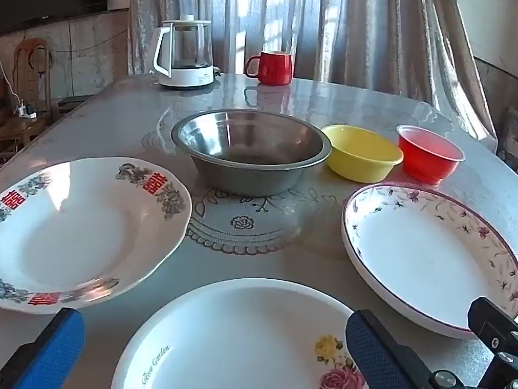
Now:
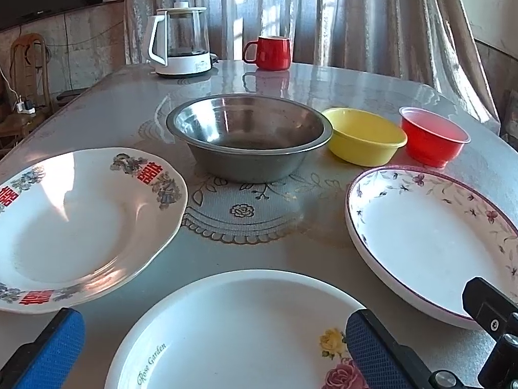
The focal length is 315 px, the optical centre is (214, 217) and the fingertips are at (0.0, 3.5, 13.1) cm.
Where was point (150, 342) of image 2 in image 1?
[154, 344]
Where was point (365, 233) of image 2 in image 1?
[360, 247]
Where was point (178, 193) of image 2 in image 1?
[182, 204]
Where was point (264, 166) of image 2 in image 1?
[264, 180]
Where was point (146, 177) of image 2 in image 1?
[151, 187]
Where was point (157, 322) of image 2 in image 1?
[161, 325]
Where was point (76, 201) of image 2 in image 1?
[81, 208]
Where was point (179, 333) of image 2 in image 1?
[183, 336]
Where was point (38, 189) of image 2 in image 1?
[44, 194]
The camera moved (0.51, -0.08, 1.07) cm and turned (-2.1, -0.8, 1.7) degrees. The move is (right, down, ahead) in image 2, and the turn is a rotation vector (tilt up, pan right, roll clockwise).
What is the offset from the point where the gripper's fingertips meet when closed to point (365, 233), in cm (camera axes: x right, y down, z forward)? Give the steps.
In image 1: (360, 247)
Lens distortion: too large to triangulate
Estimated depth: about 23.8 cm
Right of the camera: about 12.4 cm
Down from the camera: about 1.3 cm
Offset = (right, down, depth) - fingertips = (12.4, 1.3, 23.8) - (0.0, 3.5, 13.1) = (12.4, -2.2, 10.7) cm
Between the fingers? no
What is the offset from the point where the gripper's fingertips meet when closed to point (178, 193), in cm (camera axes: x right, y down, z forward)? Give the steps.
In image 1: (182, 204)
Lens distortion: small
Corrected for the turn = (182, 204) rotated by (2.1, 0.8, -1.7) degrees = (186, 193)
Disparity in x = 186 - 178 = 8 px, too small to triangulate
Estimated depth: about 23.7 cm
Right of the camera = (x - centre x) * depth / focal length = (178 - 214) * 23.7 / 315 = -2.7 cm
Down from the camera = (y - centre y) * depth / focal length = (193 - 217) * 23.7 / 315 = -1.8 cm
Offset = (right, down, depth) - fingertips = (-2.7, -1.8, 23.7) - (0.0, 3.5, 13.1) = (-2.7, -5.3, 10.6) cm
Between the fingers? no
